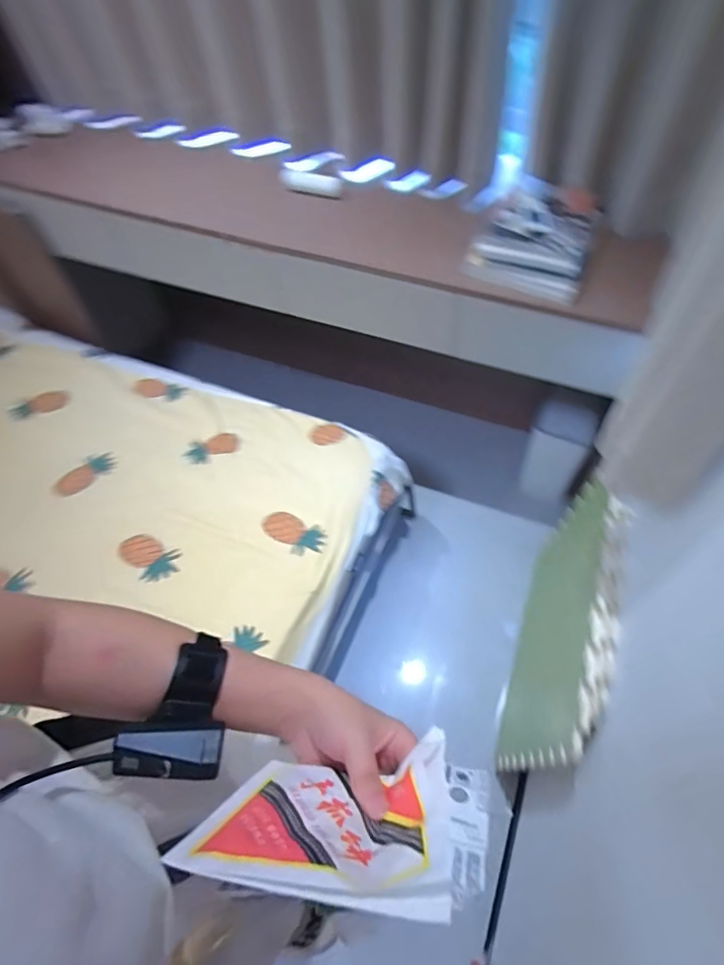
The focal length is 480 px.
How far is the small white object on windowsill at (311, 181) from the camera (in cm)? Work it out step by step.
Opposite edges: (280, 178), (343, 189)
Physical size ≈ 14.8 cm
Size in pixels = √((343 − 280)² + (189 − 178)²) = 64 px
Distance from the camera = focal length × physical size ÷ size in pixels = 480 × 14.8 ÷ 64 = 111.0 cm
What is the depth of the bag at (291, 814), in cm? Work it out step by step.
Opposite edges: (164, 854), (451, 854)
Physical size ≈ 18.1 cm
Size in pixels = 451 − 164 = 287 px
Distance from the camera = focal length × physical size ÷ size in pixels = 480 × 18.1 ÷ 287 = 30.3 cm
